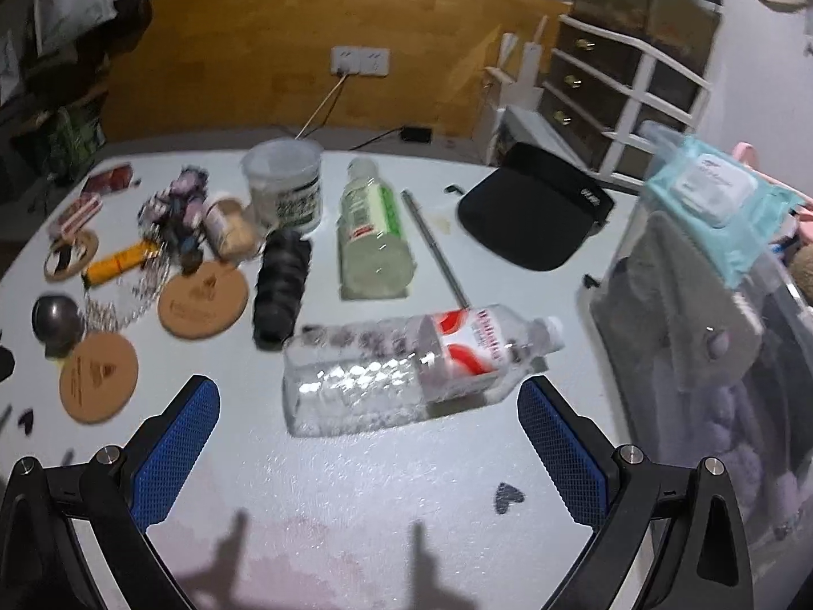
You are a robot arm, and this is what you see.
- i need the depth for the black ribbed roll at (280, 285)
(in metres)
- About 0.291 m.
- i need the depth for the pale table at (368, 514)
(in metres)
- About 0.204 m.
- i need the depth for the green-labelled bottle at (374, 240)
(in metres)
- About 0.306 m.
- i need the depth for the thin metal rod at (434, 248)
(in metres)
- About 0.386 m.
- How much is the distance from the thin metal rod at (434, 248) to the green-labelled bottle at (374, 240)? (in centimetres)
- About 10.4 cm.
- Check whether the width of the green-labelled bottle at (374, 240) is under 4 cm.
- No.
